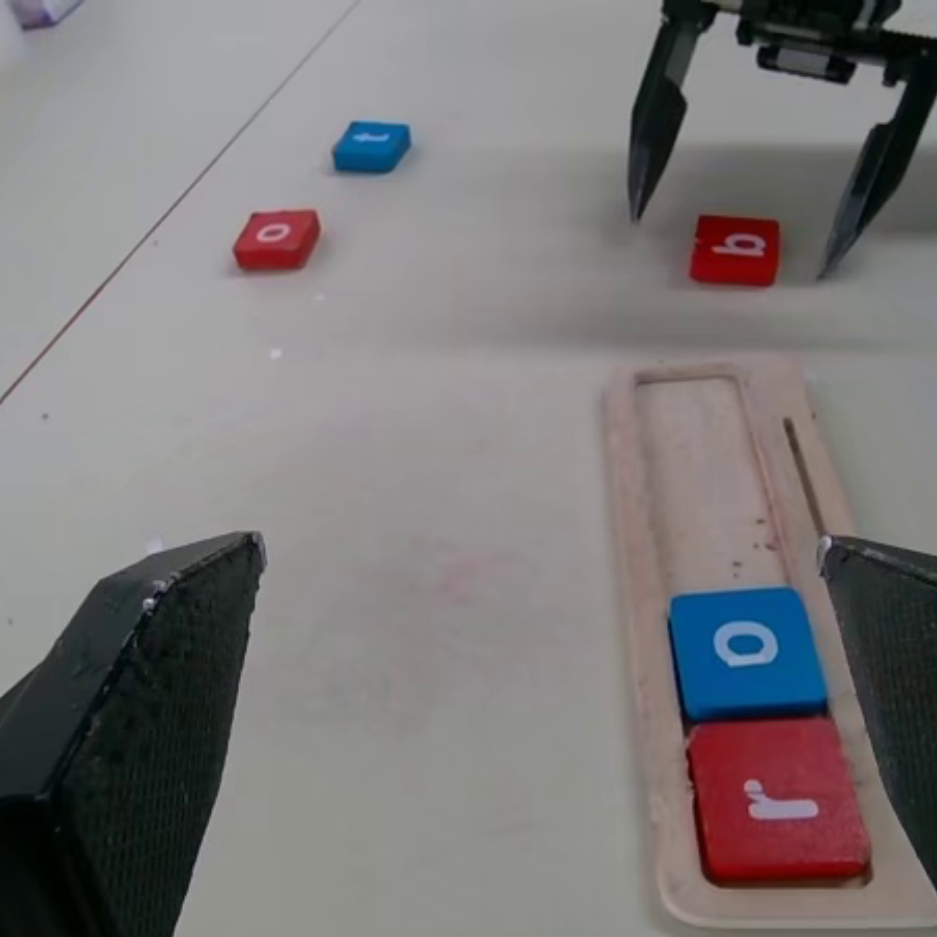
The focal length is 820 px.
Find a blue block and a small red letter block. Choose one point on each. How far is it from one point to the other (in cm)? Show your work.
Blue block: pixel (747, 658), depth ≈ 18.1 cm
Small red letter block: pixel (739, 249), depth ≈ 28.3 cm
Gap in the image plane ≈ 12.8 cm
Depth gap = 28.3 − 18.1 = 10.2 cm
Total distance = √(gap in the image plane² + depth gap²) = √(12.8² + 10.2²) = 16.4 cm
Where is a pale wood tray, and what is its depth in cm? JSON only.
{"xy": [728, 496], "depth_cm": 21.9}
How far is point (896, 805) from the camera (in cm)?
8.7
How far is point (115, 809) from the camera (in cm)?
6.3
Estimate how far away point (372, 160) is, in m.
0.361
